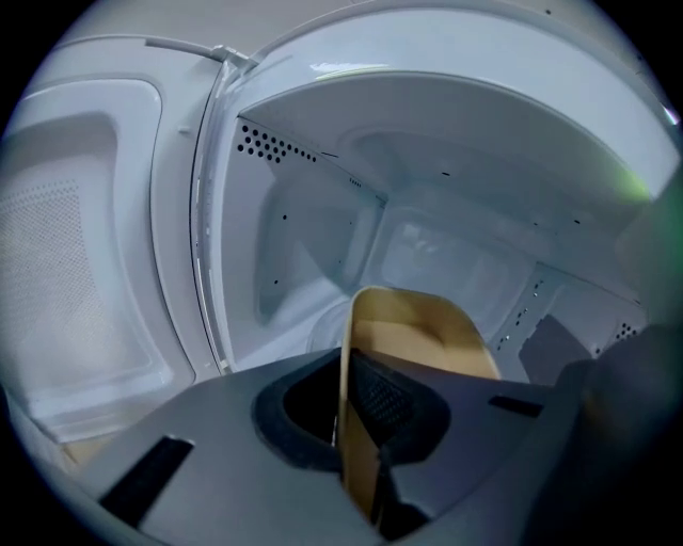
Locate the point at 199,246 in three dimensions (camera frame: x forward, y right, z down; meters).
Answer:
(0.070, -0.079, -0.014)

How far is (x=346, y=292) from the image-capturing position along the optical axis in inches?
10.61

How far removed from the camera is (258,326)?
12.6 centimetres

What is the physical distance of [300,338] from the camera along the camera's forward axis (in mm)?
162

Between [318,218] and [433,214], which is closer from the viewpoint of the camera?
[318,218]

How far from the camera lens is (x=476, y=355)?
4.44 inches

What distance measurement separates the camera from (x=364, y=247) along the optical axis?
0.283 meters

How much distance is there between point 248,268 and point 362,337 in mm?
111

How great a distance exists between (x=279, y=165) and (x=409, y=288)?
0.893 ft

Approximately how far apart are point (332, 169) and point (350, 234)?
129mm

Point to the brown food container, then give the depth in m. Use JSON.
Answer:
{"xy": [427, 335], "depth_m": 0.148}

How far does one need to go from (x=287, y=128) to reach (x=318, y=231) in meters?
0.116

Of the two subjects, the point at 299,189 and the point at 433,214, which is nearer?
the point at 299,189

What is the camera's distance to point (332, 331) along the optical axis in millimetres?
182

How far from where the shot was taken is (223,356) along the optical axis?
0.108m

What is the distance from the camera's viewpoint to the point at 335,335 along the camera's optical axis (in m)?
0.178

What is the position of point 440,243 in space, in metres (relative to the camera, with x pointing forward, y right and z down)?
(0.240, 0.157, -0.048)

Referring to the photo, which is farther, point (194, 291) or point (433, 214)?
point (433, 214)
